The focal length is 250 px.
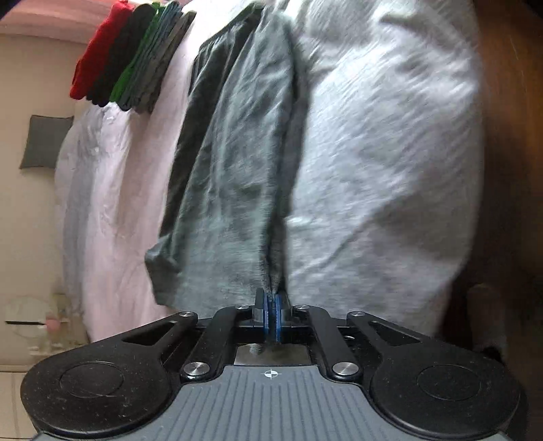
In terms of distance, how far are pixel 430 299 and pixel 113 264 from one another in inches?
28.42

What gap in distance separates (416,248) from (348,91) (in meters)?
0.111

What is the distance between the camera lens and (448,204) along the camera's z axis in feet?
0.341

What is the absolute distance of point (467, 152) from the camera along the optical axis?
0.319 feet

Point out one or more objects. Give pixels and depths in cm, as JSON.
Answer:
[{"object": "limp grey shorts", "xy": [234, 142], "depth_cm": 21.6}]

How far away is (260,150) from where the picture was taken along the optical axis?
19.1 cm

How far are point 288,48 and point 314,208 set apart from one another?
16.3 cm

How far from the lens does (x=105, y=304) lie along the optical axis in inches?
27.49

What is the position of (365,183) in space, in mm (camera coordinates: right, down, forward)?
(48, -27, 123)

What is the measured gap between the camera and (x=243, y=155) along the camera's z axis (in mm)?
206

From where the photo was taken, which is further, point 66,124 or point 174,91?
point 66,124

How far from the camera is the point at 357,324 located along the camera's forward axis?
3.24 inches

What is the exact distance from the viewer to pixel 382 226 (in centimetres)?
11.6

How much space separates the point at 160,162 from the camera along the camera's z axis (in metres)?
0.428

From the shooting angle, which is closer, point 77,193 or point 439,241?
point 439,241

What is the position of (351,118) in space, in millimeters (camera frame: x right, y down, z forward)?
(47, -71, 136)

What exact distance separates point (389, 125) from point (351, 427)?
0.132 m

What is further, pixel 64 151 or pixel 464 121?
pixel 64 151
